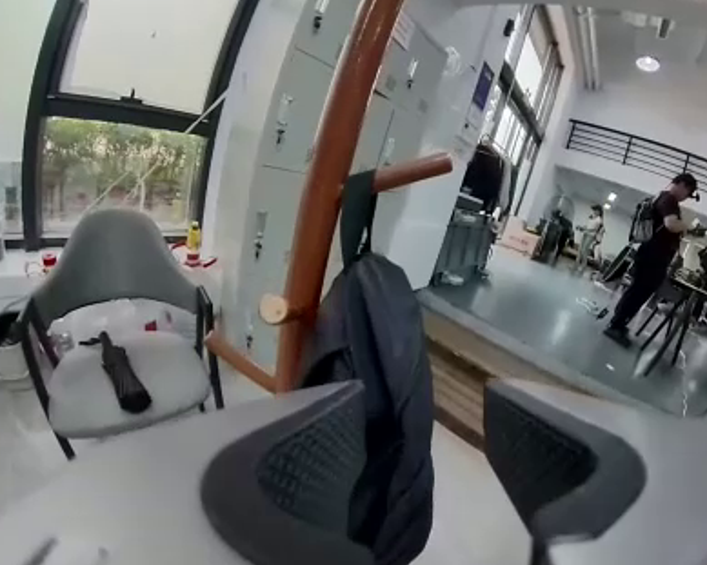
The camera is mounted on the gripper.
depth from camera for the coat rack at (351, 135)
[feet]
0.6 feet.
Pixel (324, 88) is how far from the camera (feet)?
3.1 feet.
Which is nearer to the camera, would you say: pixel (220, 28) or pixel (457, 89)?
Pixel (220, 28).
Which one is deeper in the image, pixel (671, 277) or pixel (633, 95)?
Pixel (633, 95).
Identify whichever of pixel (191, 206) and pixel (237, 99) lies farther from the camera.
Pixel (191, 206).
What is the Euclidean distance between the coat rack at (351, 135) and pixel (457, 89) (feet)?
6.2 feet.
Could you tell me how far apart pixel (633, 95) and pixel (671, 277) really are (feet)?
18.0 feet.
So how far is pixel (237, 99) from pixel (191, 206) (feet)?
2.3 feet.
